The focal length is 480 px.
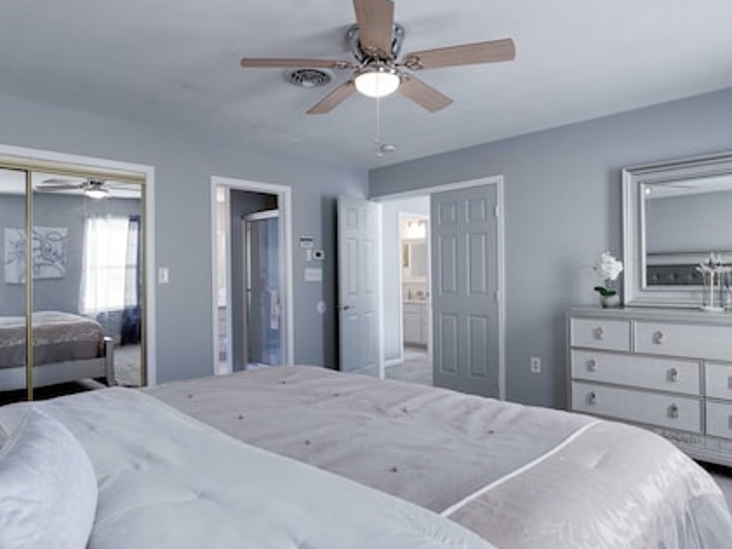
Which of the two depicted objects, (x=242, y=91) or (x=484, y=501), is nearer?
(x=484, y=501)

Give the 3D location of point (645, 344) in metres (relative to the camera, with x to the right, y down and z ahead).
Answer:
(1.87, 0.47, 3.21)

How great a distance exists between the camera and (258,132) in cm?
409

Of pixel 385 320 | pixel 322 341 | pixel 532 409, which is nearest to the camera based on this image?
pixel 532 409

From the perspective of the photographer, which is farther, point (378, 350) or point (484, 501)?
point (378, 350)

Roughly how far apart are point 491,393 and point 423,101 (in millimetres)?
2842

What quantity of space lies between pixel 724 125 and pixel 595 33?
4.85ft

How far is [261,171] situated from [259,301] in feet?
6.03

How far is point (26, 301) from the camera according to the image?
3.44m

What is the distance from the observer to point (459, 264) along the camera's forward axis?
4723 mm

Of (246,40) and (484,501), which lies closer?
(484,501)

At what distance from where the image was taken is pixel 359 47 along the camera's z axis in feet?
7.60

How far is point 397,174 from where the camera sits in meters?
5.30

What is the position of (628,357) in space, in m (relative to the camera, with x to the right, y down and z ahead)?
(1.79, 0.57, 3.28)

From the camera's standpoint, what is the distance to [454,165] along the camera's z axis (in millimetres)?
4760

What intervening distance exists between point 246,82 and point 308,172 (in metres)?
1.99

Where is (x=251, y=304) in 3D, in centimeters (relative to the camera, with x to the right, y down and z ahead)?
(-141, 38, 595)

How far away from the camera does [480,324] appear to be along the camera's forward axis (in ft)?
15.0

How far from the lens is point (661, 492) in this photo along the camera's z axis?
1357 mm

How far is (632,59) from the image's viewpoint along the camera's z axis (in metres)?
2.80

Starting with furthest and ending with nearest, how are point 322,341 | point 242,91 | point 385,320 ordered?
point 385,320 > point 322,341 > point 242,91

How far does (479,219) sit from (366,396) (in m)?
2.91

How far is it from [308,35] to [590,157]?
2531 millimetres
